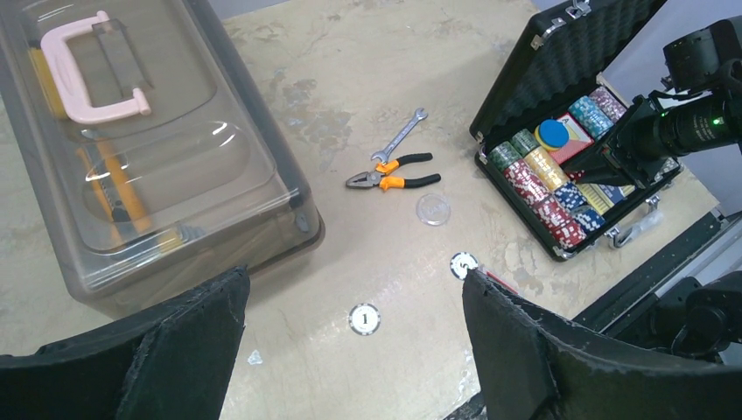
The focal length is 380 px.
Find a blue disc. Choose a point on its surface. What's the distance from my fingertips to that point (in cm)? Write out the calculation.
Where the fingertips would meet: pixel (356, 275), depth ≈ 14.8 cm
Blue disc: pixel (552, 130), depth ≈ 59.4 cm
Ahead = object depth − fingertip depth = 59.4 − 14.8 = 44.6 cm
Right of the fingertips ≈ 28.7 cm
Down from the fingertips ≈ -15.5 cm
Straight-line distance = √(ahead² + right² + down²) = √(44.6² + 28.7² + (-15.5)²) = 55.3 cm
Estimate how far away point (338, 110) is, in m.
0.60
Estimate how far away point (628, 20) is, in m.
0.52
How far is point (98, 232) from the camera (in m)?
0.28
